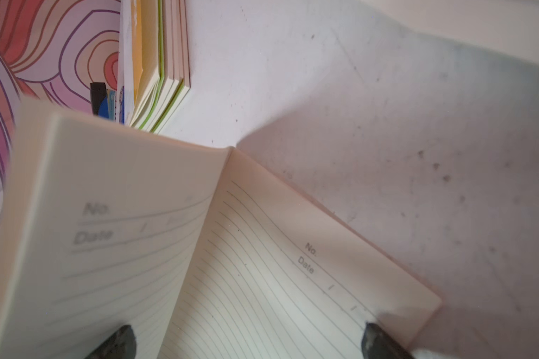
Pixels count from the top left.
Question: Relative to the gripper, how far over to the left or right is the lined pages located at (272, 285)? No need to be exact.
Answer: right 1 cm

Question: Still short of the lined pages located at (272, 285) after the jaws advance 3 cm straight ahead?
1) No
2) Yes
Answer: 2

